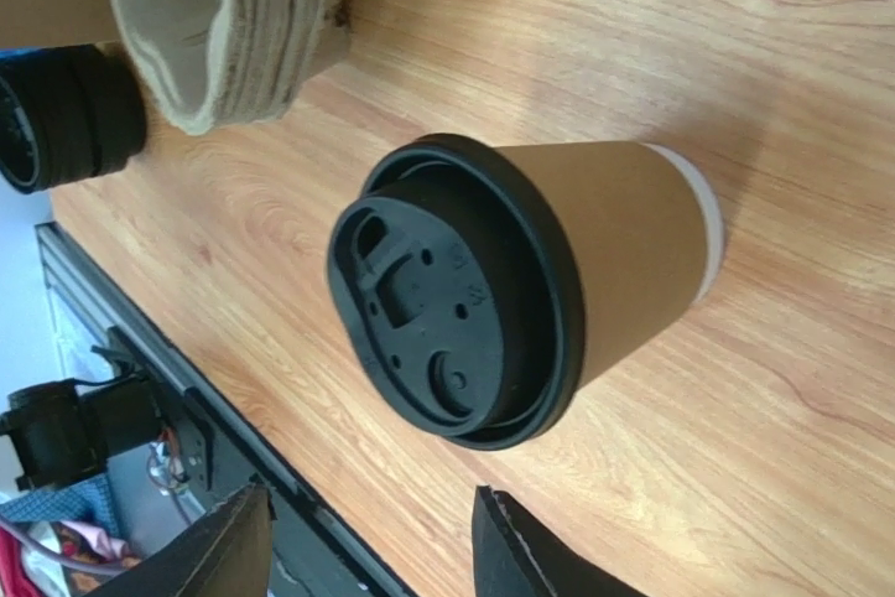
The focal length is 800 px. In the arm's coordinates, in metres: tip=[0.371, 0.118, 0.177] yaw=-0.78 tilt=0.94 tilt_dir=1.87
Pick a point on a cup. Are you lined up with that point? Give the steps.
Cup: pixel (529, 281)
Where the gripper would land if lowered vertically: (794, 298)
Offset right in the image: about -0.023 m
Offset up in the image: about 0.021 m
Image right, in the arm's axes = (cos(yaw), sin(yaw)) = (cos(-0.78), sin(-0.78)) = (0.711, -0.703)
Image up, in the arm's axes = (-sin(yaw), cos(yaw)) = (0.703, 0.711)
Move = offset right * image right + offset up * image up = -0.023 * (0.711, -0.703) + 0.021 * (0.703, 0.711) = (-0.002, 0.031) m
Target = tip + move = (0.371, 0.118) + (-0.002, 0.031) = (0.369, 0.149) m
Length of the move = sqrt((-0.002)^2 + 0.031^2) = 0.031 m
Lined up (within 0.02 m)? 0.031 >= 0.02, so no
